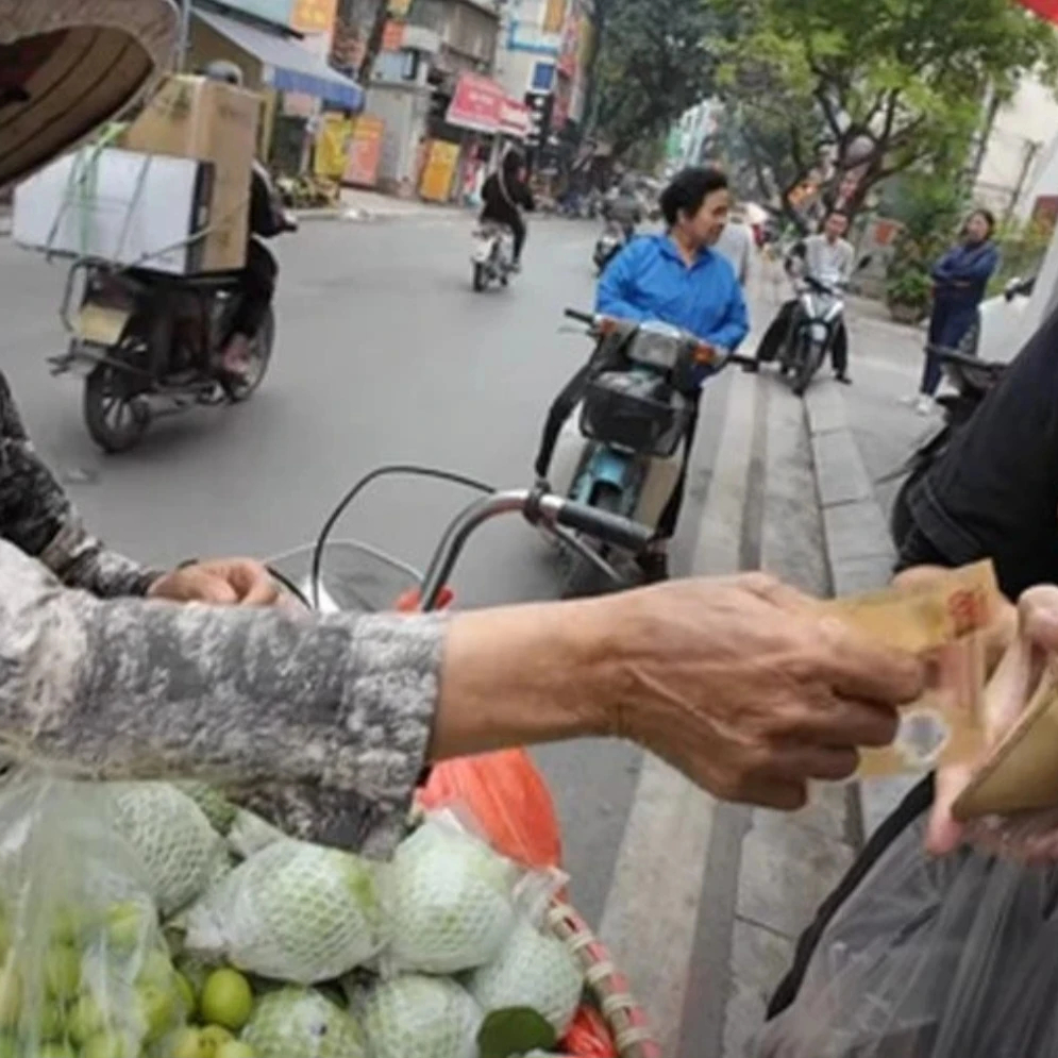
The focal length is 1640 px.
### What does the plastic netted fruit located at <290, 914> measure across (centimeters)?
7.9 cm.

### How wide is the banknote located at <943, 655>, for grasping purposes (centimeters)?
7.1 cm.

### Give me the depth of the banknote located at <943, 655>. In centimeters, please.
68.9 cm.

